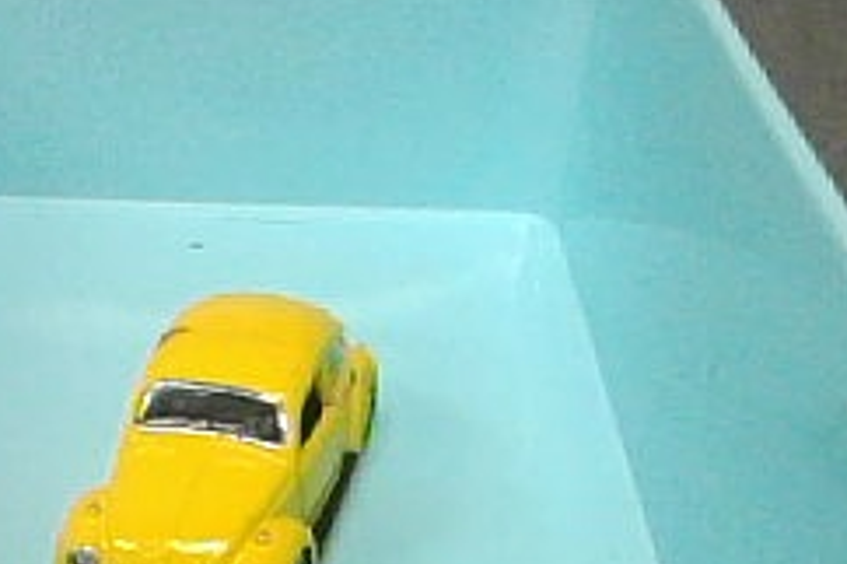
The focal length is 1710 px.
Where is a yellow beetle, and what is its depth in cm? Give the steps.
Pixel: (253, 401)
Edges: (128, 426), (333, 507)
Size in the image = √((333 - 128)² + (507 - 426)²) = 220 px
True size ≈ 4.6 cm
Distance = focal length · true size / size in the image = 1710 · 4.6 / 220 = 35.8 cm
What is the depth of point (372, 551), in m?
0.36
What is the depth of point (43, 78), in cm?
46.4
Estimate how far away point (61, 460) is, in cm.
37.9
